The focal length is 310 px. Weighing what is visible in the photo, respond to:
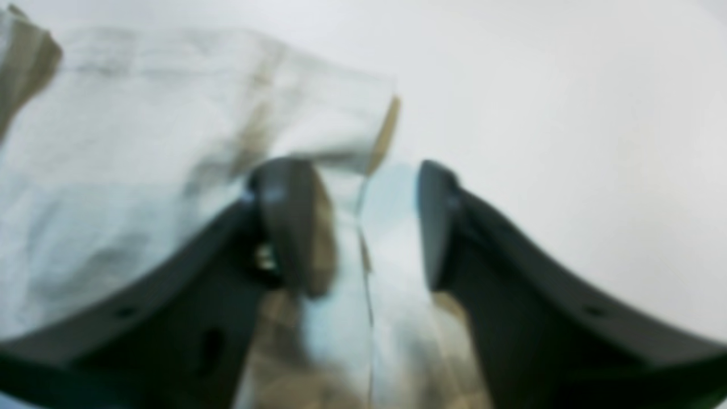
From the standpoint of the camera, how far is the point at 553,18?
4.12 inches

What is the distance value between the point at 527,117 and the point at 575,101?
0.058 ft

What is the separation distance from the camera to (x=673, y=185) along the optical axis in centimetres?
11.8

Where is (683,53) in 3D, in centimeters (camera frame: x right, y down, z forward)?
(11.2, -5.3, 10.7)

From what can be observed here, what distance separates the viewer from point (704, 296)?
0.429ft

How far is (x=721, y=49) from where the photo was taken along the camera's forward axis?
10.7cm

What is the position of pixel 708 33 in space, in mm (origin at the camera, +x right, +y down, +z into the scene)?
(120, -60, 106)

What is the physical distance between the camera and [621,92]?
110mm

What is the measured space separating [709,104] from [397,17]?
0.119m

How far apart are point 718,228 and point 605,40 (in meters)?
0.091

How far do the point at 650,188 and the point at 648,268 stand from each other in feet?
0.112

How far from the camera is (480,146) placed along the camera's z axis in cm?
11.4

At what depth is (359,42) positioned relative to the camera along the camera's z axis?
10.8 centimetres

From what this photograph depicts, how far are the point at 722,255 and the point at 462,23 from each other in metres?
0.144

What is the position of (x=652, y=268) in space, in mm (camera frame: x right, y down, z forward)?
(118, 26, 126)

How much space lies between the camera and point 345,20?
0.106m

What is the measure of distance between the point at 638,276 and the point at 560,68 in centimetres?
9.1

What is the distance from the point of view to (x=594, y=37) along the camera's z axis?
0.348ft
